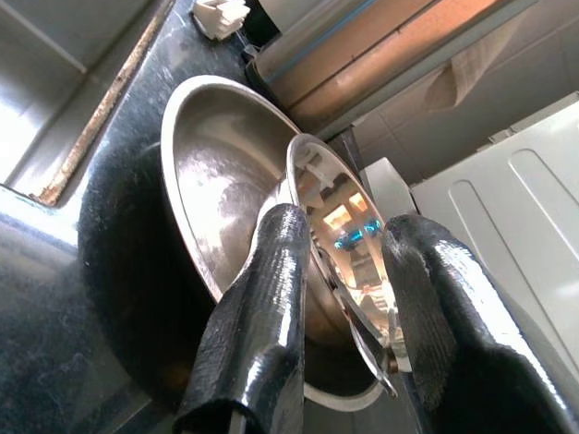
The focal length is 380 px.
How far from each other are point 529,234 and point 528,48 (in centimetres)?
36.5

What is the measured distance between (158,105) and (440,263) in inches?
6.86

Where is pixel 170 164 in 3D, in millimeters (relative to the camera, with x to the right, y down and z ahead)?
(-45, -20, 139)

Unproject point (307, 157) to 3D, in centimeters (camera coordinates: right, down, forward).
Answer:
(1.2, -3.9, 24.3)

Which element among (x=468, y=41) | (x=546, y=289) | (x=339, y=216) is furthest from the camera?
(x=546, y=289)

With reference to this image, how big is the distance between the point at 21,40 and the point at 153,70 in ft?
1.179

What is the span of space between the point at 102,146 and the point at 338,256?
6.44 inches

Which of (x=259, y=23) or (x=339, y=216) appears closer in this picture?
(x=339, y=216)

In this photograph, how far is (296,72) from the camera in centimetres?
35.4

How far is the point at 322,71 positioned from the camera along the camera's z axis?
1.158 feet

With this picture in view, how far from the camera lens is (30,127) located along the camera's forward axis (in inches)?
14.19

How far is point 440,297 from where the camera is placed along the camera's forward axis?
0.063 meters

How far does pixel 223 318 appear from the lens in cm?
6.3

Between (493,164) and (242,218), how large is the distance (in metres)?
0.421

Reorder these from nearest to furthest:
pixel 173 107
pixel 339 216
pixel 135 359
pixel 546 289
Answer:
pixel 135 359 → pixel 173 107 → pixel 339 216 → pixel 546 289

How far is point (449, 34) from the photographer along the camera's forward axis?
1.075 ft

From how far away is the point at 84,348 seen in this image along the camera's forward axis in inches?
4.26

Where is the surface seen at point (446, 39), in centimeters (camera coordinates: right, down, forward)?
(14.3, -16.2, 33.1)

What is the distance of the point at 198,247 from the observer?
13.0 cm

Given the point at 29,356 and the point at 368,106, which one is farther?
the point at 368,106

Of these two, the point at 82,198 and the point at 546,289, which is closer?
the point at 82,198

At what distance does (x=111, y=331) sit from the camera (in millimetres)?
118

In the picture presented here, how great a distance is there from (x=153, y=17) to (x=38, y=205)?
0.614ft
